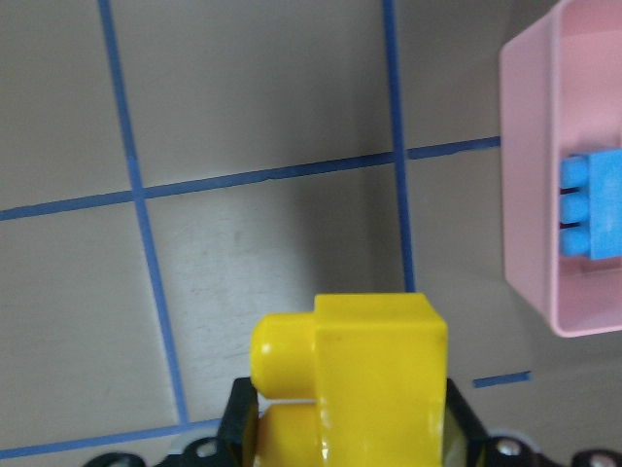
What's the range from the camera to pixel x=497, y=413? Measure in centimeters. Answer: 47.1 centimeters
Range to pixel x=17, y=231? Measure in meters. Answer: 0.415 meters
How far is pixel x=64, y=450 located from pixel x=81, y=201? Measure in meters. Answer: 0.260 meters
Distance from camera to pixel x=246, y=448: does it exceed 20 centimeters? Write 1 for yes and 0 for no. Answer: 0
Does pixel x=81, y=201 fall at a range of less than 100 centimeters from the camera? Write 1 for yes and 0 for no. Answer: 1
